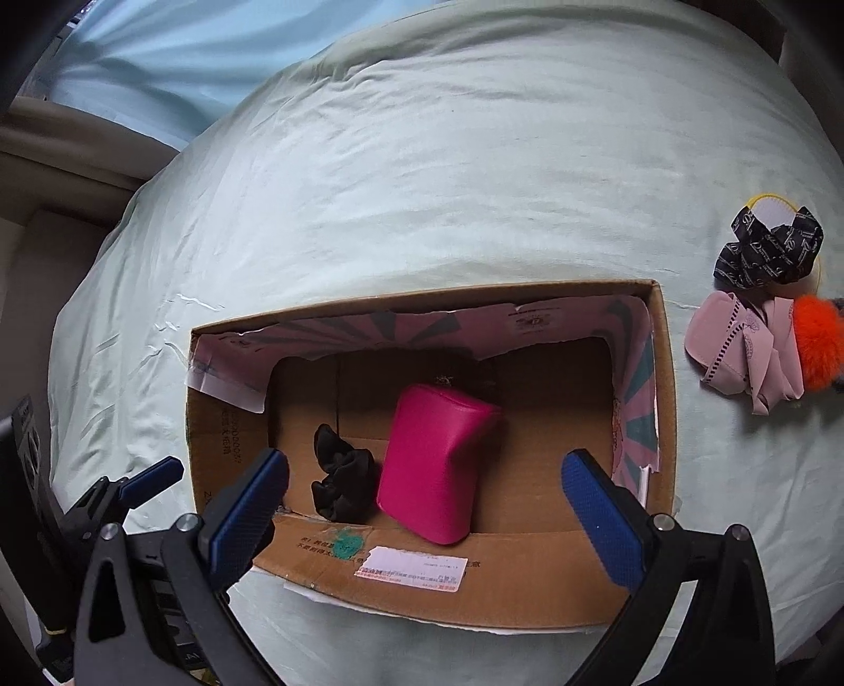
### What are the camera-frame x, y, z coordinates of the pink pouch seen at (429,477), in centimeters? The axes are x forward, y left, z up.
(19.7, -0.4, -7.6)

